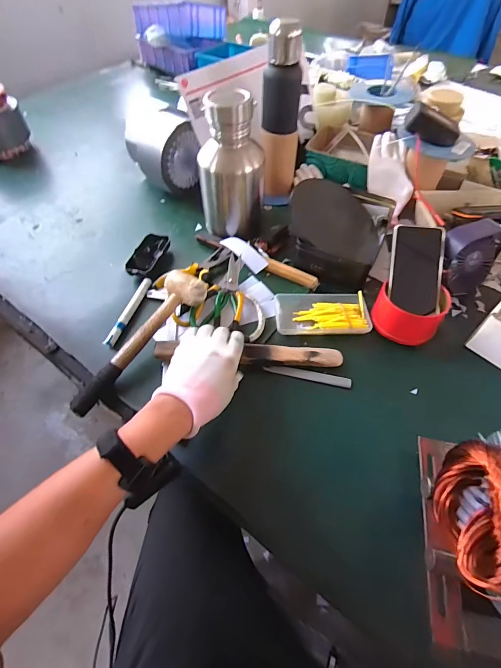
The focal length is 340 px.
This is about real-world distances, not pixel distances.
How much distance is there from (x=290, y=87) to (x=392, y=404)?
601mm

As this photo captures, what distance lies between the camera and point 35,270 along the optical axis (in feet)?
2.095

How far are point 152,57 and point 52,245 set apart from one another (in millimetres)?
1003

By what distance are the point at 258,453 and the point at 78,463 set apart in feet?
0.733

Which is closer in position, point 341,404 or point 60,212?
point 341,404

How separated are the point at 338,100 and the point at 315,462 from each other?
2.931 ft

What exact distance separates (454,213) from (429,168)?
10.7 centimetres

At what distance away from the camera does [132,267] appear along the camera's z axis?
610 mm

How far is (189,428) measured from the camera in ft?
1.273

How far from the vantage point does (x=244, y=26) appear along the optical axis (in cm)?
179.8

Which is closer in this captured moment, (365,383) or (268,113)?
(365,383)

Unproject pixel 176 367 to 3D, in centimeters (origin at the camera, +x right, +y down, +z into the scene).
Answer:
(-9.2, 4.2, 42.5)

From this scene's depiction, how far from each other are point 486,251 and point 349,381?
332mm

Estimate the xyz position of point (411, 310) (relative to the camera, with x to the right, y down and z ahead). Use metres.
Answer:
(0.252, -0.037, 0.531)

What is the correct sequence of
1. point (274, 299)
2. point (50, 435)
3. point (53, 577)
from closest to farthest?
point (53, 577), point (274, 299), point (50, 435)

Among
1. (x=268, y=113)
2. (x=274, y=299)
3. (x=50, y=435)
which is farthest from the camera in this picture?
(x=50, y=435)

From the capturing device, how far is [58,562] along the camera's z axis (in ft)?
1.013

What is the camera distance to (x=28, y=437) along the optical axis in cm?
126.9

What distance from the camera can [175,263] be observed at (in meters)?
0.678

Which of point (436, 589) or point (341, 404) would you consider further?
point (341, 404)

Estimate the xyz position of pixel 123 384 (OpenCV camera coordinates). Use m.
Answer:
(-0.184, 0.073, 0.492)

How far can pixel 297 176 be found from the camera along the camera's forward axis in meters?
0.797

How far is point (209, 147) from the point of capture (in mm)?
591
